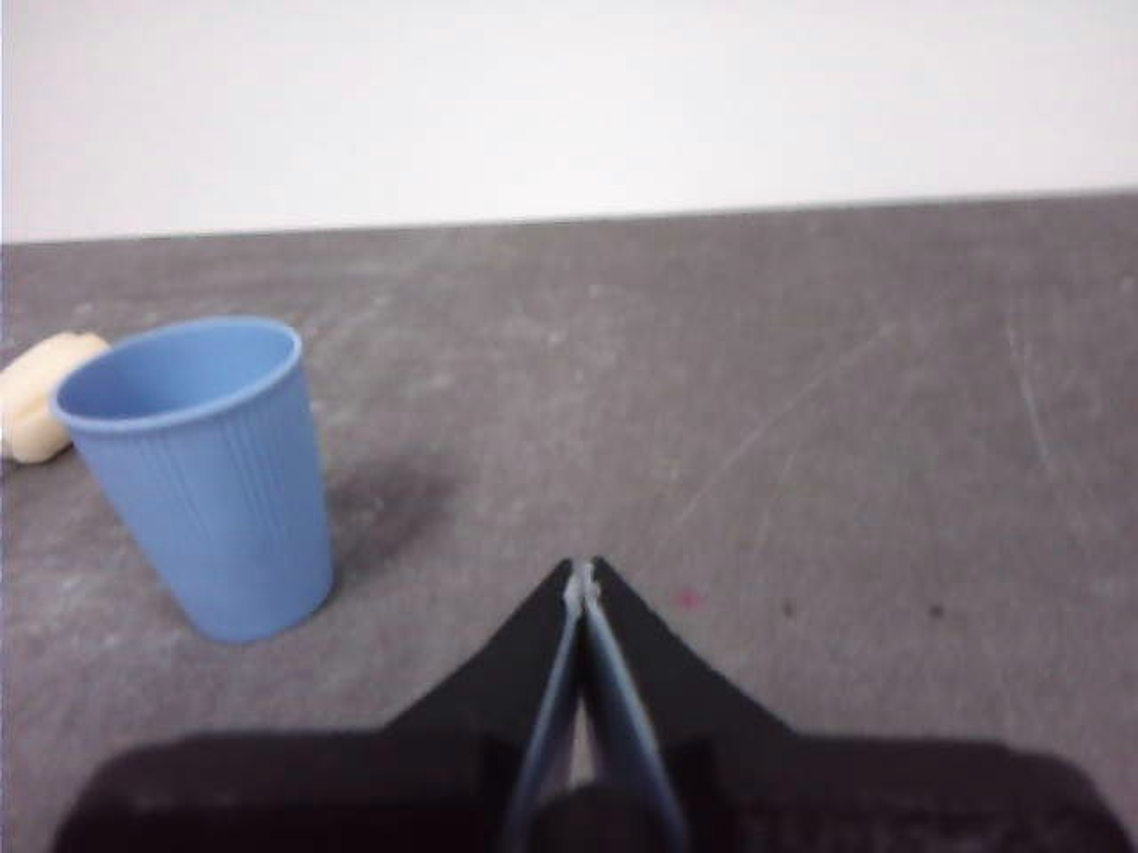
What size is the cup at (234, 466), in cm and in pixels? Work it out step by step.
Real size ≈ 12.1 cm
Edges: (149, 331), (320, 602)
Size in the image = √((320 − 149)² + (602 − 331)²) = 320 px
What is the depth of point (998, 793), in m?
0.054
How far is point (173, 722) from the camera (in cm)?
27.6
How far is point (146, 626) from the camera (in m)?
0.319
